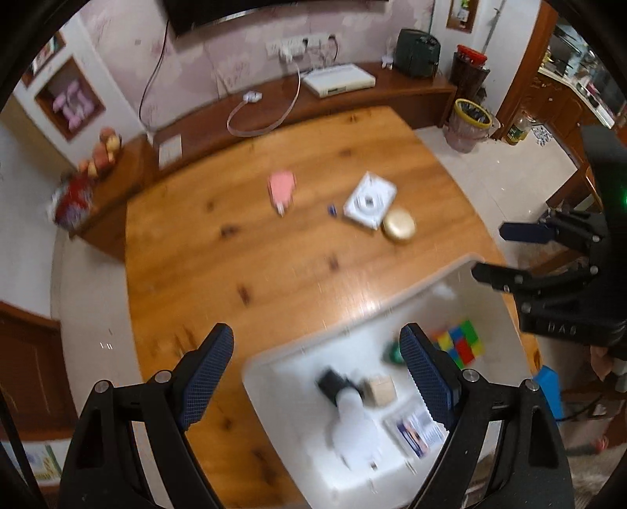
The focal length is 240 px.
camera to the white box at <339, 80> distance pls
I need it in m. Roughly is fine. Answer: 0.89 m
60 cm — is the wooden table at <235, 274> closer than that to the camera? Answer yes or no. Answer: Yes
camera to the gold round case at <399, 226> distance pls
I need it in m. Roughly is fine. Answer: 0.33 m
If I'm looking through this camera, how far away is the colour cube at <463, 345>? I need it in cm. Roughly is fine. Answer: 23 cm
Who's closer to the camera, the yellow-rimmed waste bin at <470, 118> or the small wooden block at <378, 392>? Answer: The small wooden block
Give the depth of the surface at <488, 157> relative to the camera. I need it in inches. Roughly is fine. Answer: 47 in
